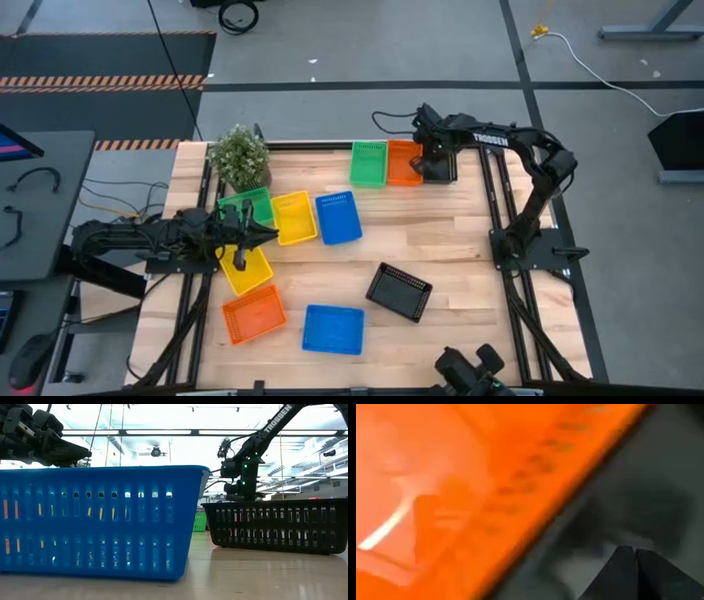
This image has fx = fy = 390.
[request] how far away is pixel x=482, y=474 from the camera in this shot
[reply] 0.162 m.
[request] Depth-wise, pixel x=642, y=591 or pixel x=400, y=580: which comes first?
[reply] Pixel x=642, y=591.
[request] What's the depth to pixel x=597, y=511?
[reply] 0.160 m.
[request] Pixel x=419, y=446 — depth?
[reply] 0.160 m.
